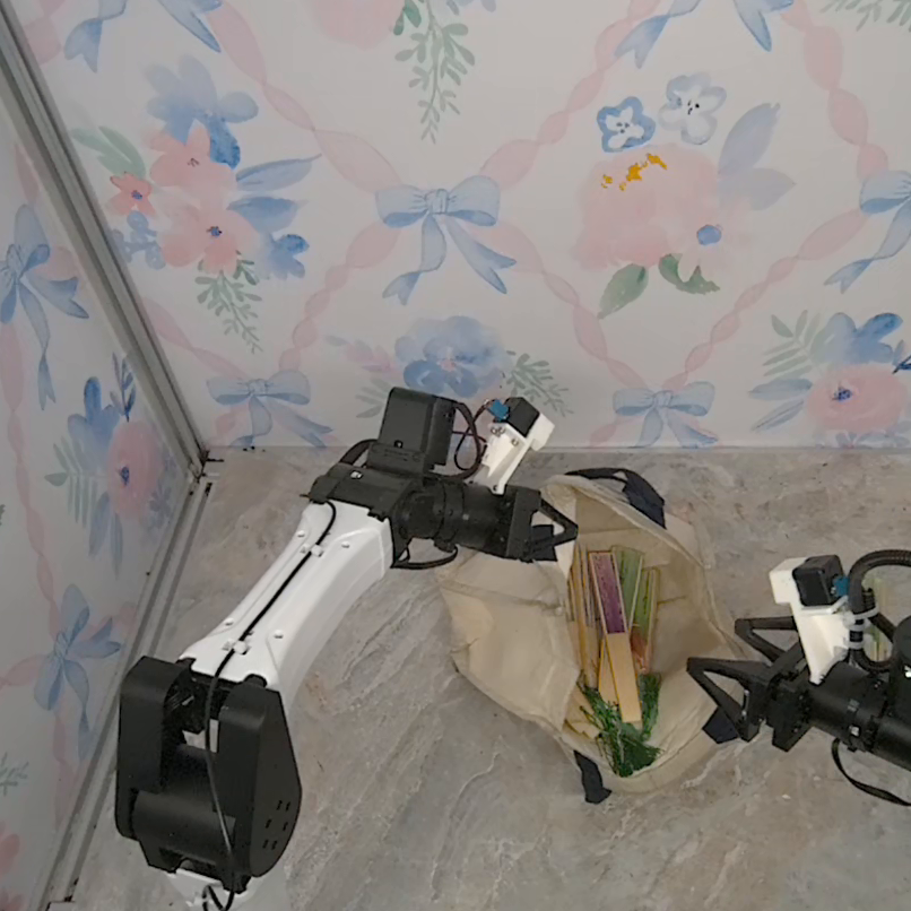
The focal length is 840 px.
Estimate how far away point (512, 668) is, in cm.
91.2
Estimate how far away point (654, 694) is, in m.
0.95
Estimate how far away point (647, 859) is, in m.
0.87
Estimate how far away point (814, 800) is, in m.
0.91
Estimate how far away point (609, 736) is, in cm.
93.1
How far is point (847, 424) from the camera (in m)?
1.24
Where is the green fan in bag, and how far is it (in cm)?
(630, 745), 92.2 cm
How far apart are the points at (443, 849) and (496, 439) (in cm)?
43.0
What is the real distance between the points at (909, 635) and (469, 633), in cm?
53.4
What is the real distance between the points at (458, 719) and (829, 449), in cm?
69.7
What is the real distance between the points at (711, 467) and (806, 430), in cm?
15.8
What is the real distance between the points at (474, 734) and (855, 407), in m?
0.72
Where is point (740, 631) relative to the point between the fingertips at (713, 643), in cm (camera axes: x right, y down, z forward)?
2.9, -0.8, 2.3
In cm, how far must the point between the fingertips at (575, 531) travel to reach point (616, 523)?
4.1
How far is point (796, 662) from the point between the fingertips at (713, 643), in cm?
9.3
